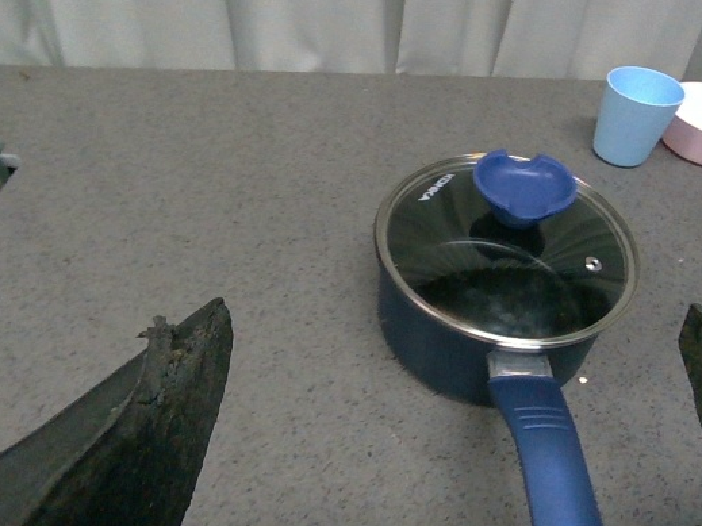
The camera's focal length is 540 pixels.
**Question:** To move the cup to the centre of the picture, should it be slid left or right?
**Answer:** left

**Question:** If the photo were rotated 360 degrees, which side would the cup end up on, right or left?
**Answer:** right

